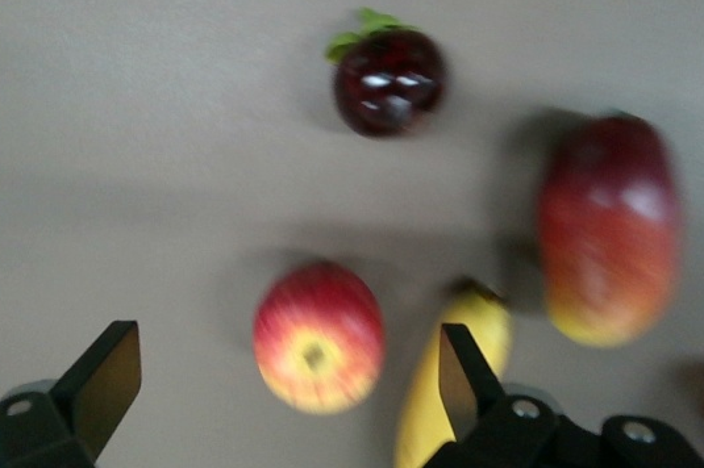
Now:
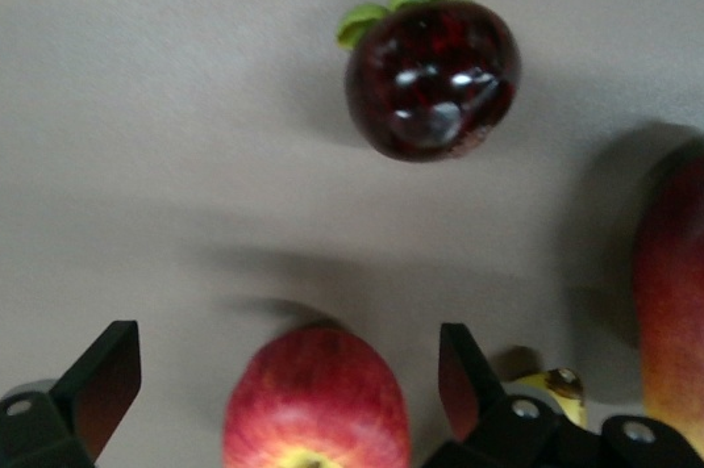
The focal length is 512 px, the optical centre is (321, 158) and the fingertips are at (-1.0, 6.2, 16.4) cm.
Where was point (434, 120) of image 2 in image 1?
[393, 110]
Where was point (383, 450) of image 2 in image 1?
[366, 337]
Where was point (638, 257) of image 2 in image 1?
[538, 202]
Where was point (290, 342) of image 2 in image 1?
[297, 271]
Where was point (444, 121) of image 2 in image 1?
[399, 110]
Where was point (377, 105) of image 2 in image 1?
[353, 101]
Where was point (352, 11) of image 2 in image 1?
[336, 37]
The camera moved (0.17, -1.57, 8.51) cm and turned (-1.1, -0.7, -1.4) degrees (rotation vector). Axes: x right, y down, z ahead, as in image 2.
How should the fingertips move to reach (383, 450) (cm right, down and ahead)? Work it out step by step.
Same point in image 1: (366, 337)
Lens distortion: small
With the camera's turn undone = (366, 337) rotated by (1.1, 0.7, 1.4) degrees = (368, 327)
Parallax in y = 327 - 450 = -123 px
Pixels from centre = 327 - 158 = 169 px
Depth = (focal length × move down - pixels from centre × move ahead) / parallax = (512 × (-1.57) - 169 × 8.51) / (-123) = (-803.84 - 1438.19) / (-123) = -2242.03 / (-123) = 18.2 cm
Right of the camera = (x - centre x) × depth / focal length = (383 - 321) × 18.2 / 512 = 2.2 cm
Down from the camera = (y - centre y) × depth / focal length = (450 - 158) × 18.2 / 512 = 10.4 cm
From the fingertips = (right, down, depth) - fingertips = (2.2, 10.4, 18.2) - (-1.0, 6.2, 16.4) = (3.2, 4.2, 1.8) cm
Between the fingers? no
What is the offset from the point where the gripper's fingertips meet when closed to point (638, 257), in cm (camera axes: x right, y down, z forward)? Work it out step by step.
Same point in image 1: (538, 202)
Lens distortion: small
With the camera's turn undone = (538, 202) rotated by (1.1, 0.7, 1.4) degrees = (544, 198)
Parallax in x = 544 - 638 = -94 px
Pixels from centre = 544 - 321 = 223 px
Depth = (focal length × move right - pixels from centre × move ahead) / parallax = (512 × 0.17 - 223 × 8.51) / (-94) = (87.04 - 1897.73) / (-94) = -1810.69 / (-94) = 19.3 cm
Right of the camera ≈ 12.1 cm
Down from the camera ≈ 3.8 cm
From the fingertips = (right, down, depth) - fingertips = (12.1, 3.8, 19.3) - (-1.0, 6.2, 16.4) = (13.1, -2.4, 2.9) cm
Between the fingers? no
